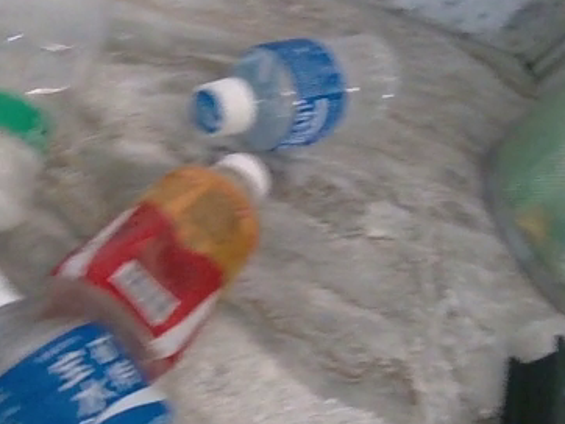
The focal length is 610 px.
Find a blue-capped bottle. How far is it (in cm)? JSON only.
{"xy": [289, 94], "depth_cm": 34.4}
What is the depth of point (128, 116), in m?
0.34
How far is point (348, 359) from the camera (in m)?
0.35
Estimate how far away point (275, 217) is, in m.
0.37
